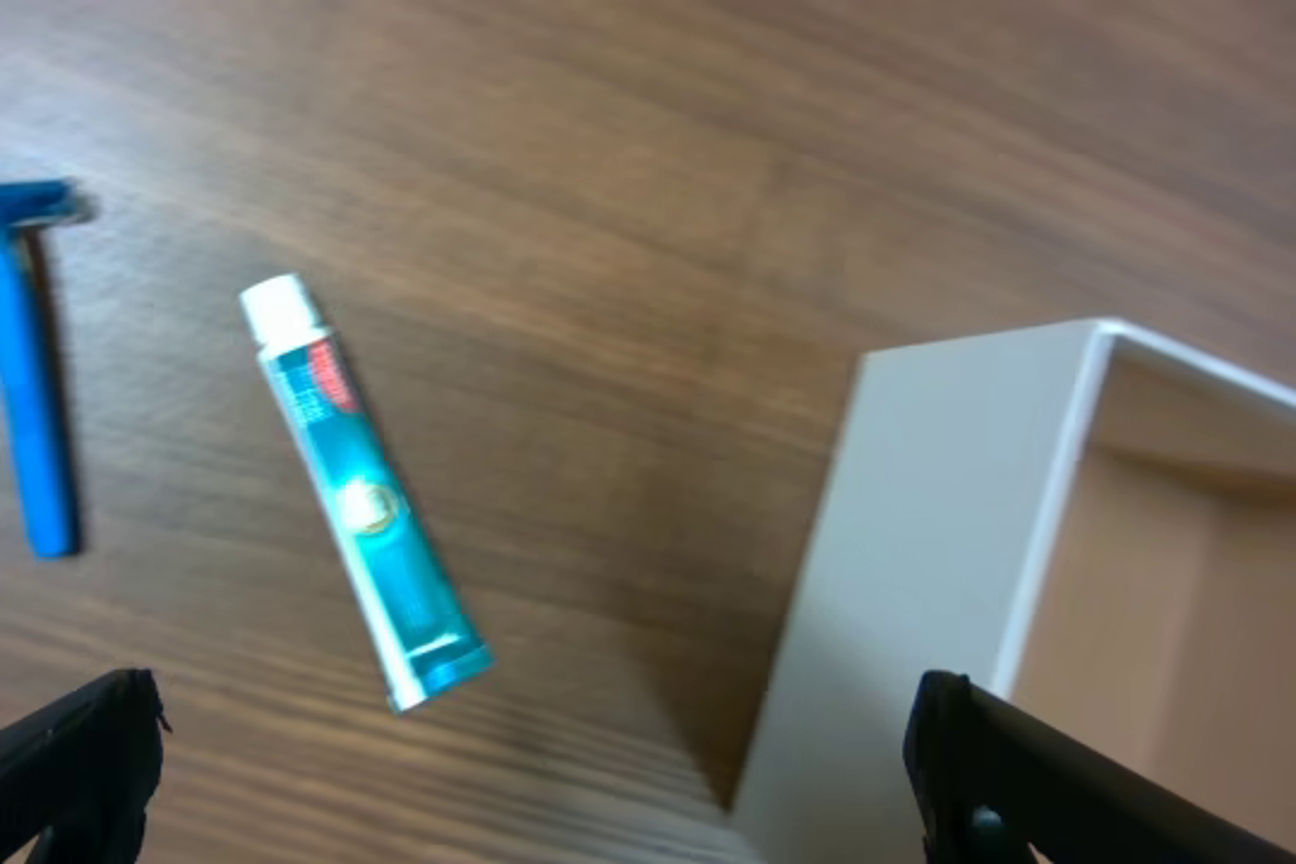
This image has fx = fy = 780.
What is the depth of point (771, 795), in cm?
26.9
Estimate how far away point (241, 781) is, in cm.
25.3
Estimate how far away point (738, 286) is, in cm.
28.6
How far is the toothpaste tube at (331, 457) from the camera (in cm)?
25.2
